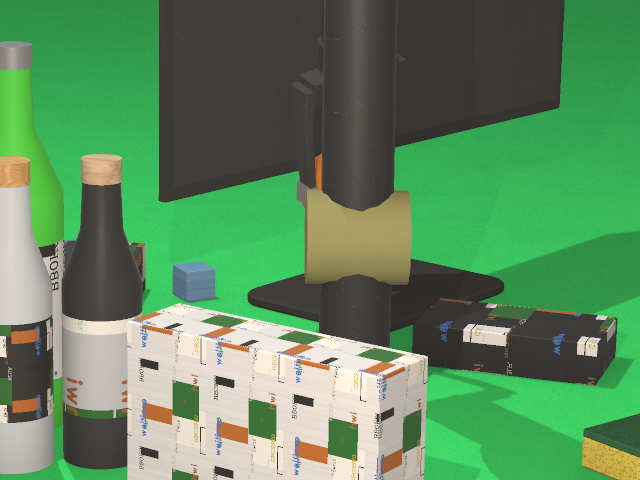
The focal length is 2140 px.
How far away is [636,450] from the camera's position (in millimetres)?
1575

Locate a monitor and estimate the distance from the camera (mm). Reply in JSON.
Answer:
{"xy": [274, 42], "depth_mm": 1884}

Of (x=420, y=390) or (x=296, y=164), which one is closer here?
(x=420, y=390)

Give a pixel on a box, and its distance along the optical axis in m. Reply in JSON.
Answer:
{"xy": [516, 341], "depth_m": 1.830}

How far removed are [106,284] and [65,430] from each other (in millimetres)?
124

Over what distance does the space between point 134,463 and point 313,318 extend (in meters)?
0.559

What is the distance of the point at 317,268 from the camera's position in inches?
59.44

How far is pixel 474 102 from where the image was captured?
7.024 ft

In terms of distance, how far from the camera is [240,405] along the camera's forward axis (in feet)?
4.540

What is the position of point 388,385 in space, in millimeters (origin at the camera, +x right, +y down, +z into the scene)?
(42, 90, 1327)

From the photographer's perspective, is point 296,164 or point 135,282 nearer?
point 135,282

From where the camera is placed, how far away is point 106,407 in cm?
158.7

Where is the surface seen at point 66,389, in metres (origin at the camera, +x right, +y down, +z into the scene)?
(-0.189, 0.112, 1.597)

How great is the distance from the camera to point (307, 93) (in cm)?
172.3

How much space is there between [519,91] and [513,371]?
1.483 feet

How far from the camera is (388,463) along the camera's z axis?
4.402 ft

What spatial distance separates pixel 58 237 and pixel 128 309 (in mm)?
111

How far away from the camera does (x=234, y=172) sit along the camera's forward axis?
187.2cm
